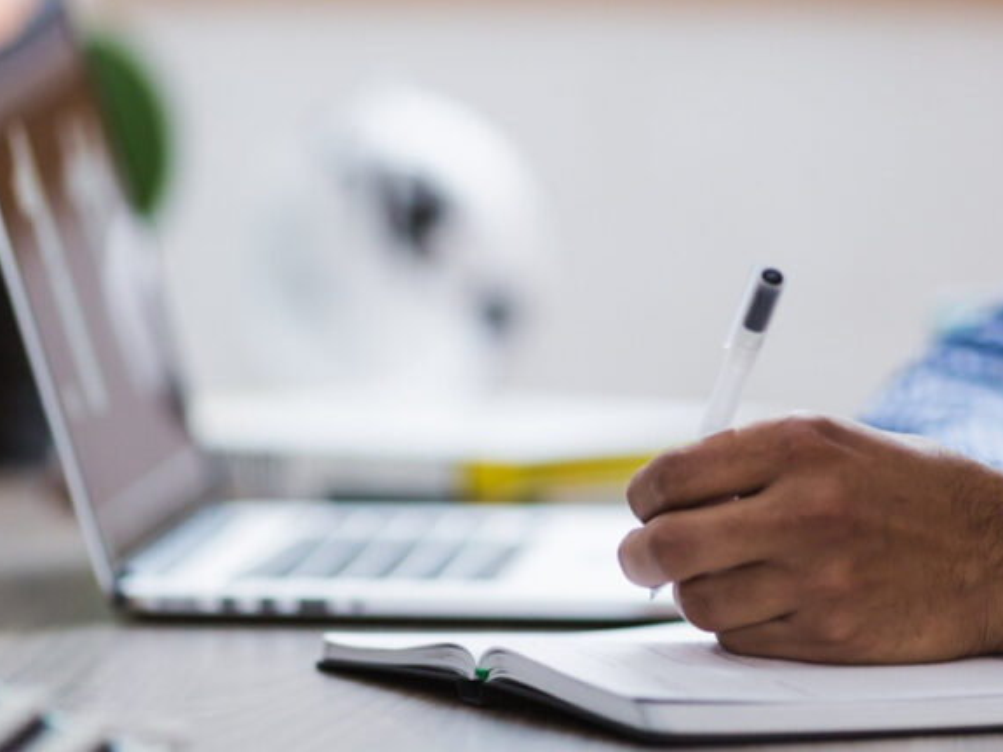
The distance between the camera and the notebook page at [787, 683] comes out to 96.8 centimetres.
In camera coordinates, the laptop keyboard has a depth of 126.8 centimetres.
